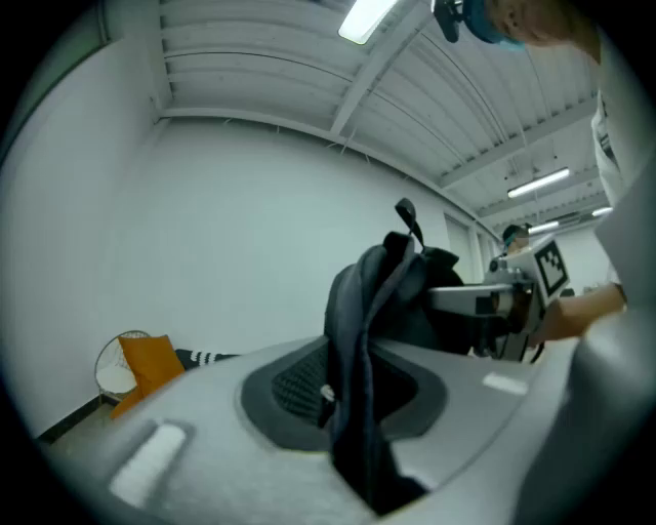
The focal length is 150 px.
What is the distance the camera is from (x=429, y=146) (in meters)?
1.736

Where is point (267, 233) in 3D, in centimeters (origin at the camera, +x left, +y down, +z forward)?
(58.9, -26.5, 134.2)

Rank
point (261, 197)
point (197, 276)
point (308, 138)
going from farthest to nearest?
point (308, 138), point (261, 197), point (197, 276)

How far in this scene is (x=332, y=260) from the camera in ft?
5.093

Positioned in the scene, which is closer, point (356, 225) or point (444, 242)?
point (356, 225)

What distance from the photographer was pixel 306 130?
151.6cm

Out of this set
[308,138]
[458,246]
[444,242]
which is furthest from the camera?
[458,246]

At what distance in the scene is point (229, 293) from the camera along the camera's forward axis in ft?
3.705

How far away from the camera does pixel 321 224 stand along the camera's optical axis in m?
1.577

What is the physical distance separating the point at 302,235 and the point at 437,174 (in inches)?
105.77

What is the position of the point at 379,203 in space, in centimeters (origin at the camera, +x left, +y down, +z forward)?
(-65.3, -79.5, 196.7)

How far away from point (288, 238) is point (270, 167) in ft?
2.739

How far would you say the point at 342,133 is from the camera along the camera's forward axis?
1631 millimetres

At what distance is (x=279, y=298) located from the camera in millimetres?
1291

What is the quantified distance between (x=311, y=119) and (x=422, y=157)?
5.802 feet

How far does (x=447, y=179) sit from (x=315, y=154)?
2356mm

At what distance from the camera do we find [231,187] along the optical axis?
1254 millimetres

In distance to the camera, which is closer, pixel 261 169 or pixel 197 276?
pixel 197 276

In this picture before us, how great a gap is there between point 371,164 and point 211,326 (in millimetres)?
2746

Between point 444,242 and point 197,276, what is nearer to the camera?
point 197,276

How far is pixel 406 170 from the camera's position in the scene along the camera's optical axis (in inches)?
82.16

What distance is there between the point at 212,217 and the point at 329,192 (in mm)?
1232

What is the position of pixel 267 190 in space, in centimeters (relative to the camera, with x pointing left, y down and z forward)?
(64.5, -72.3, 140.4)
